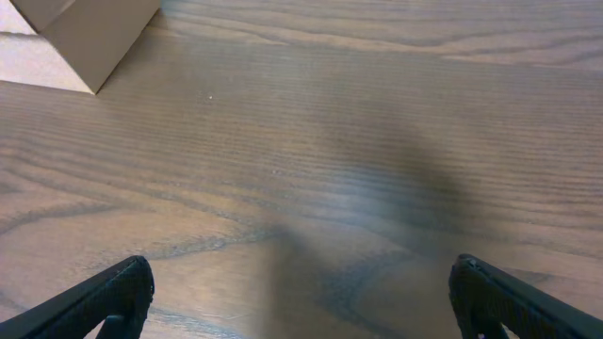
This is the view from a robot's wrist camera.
Where along the depth axis is the spot at 52,138, counting from the camera?
=> About 24.0 centimeters
Can you measure the spot at 57,257 to the spot at 133,170?
=> About 7.0 centimeters
Given the spot at 504,34 and the spot at 14,228, return the one farther from the camera.
=> The spot at 504,34
What distance is the spot at 231,169 from the camera at?
=> About 22.0 centimeters
Which object has the greater depth, the spot at 133,170 or the spot at 258,286?
=> The spot at 133,170
How far do you reckon the spot at 504,34 is from the spot at 258,286?
=> About 31.0 centimeters
Depth reading at the spot at 57,257?
=> About 19.1 centimeters
